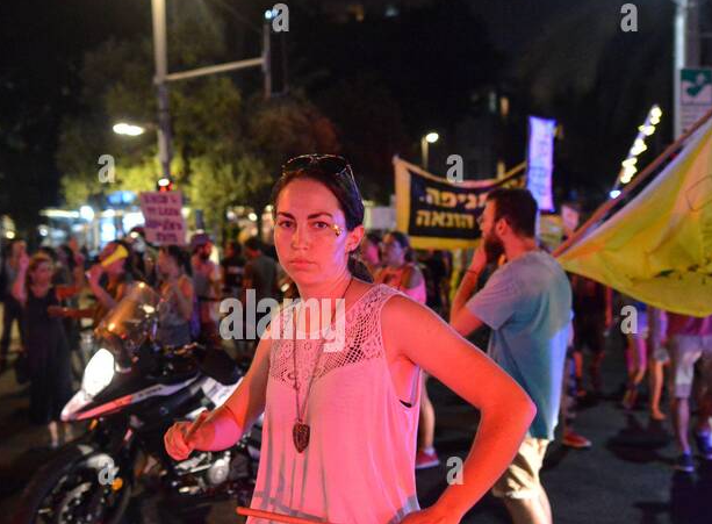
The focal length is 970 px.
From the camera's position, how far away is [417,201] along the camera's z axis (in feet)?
46.4

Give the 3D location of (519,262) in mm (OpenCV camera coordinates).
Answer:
(754, 9, 4620)

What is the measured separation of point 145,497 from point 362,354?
16.8 feet

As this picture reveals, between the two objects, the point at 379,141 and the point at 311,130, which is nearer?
the point at 311,130

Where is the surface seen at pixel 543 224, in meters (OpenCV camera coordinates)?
(2.92, -0.55, 15.79)

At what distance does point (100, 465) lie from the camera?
5.47 meters

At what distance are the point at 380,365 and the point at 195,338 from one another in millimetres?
4886

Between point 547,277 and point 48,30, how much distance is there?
3669 cm

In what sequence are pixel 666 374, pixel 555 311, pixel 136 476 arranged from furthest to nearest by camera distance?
pixel 666 374 > pixel 136 476 > pixel 555 311

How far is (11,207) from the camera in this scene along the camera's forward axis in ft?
122

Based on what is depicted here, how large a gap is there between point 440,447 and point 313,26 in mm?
44853

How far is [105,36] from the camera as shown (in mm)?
38509

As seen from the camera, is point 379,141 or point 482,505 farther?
point 379,141

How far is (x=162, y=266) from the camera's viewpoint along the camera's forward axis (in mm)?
8820

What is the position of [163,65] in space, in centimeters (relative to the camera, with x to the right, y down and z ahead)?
(-399, -400, 2039)

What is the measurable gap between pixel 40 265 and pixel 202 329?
7.38ft

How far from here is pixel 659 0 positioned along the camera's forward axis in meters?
26.5

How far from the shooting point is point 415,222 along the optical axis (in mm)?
14120

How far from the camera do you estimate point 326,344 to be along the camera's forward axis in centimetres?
232

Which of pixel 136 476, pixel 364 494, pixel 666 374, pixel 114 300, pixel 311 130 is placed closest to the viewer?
pixel 364 494

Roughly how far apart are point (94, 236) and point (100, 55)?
510cm

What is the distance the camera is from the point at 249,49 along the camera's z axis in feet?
112

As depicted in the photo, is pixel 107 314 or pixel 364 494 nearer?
pixel 364 494
